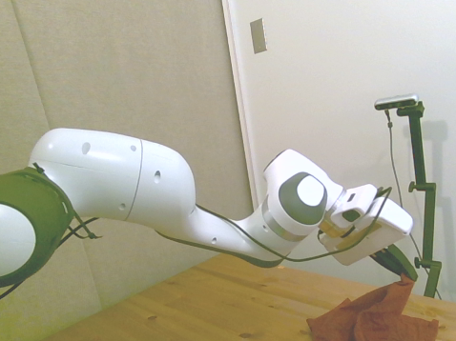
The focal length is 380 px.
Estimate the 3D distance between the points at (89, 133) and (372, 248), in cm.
49.3
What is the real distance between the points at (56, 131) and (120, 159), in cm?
7.6
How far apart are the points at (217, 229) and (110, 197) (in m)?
0.200
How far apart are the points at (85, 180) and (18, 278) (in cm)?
12.2
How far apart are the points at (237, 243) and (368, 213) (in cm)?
22.4
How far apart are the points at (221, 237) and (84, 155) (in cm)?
24.8
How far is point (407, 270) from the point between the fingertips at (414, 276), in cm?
3.0
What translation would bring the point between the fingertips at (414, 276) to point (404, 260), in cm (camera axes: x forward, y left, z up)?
-1.7, 2.6, 3.3
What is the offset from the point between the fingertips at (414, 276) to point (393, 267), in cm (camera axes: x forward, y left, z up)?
-0.5, 4.1, 1.9
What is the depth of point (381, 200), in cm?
63.1
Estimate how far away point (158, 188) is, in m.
0.456
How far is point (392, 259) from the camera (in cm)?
69.4
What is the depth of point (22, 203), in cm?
35.3
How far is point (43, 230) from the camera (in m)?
0.365
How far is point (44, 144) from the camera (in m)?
0.418
